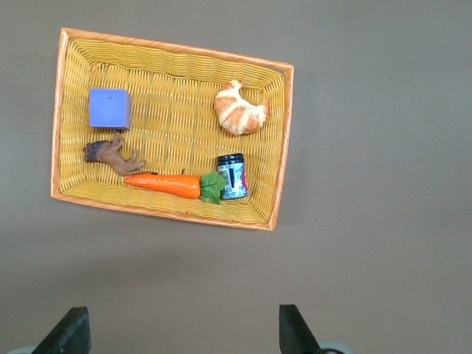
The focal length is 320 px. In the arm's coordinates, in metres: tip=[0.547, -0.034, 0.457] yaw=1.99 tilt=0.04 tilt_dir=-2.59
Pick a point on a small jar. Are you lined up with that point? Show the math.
Small jar: at (232, 166)
Going straight down, the gripper lands at: (200, 208)
Error right in the image ≈ 0.058 m
Error up in the image ≈ 0.075 m
Image right, in the arm's axes = (cos(yaw), sin(yaw)) = (cos(1.99), sin(1.99)) = (-0.407, 0.913)
Image up, in the arm's axes = (-sin(yaw), cos(yaw)) = (-0.913, -0.407)
Move = error right · image right + error up · image up = 0.058 · (-0.407, 0.913) + 0.075 · (-0.913, -0.407) = (-0.092, 0.022) m
Goal = tip + move = (0.547, -0.034) + (-0.092, 0.022) = (0.455, -0.012) m
Distance to move = √((-0.092)² + 0.022²) = 0.095 m
Lined up (within 0.02 m)? 0.095 ≥ 0.02, so no
